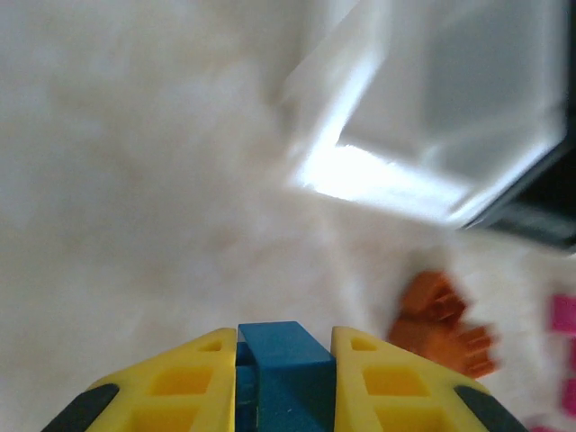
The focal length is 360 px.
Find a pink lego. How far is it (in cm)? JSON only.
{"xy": [562, 303], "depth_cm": 28.8}
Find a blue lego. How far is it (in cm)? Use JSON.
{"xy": [284, 368], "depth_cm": 7.3}
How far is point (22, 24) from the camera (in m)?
0.151
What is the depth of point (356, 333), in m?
0.086
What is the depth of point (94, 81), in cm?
16.1
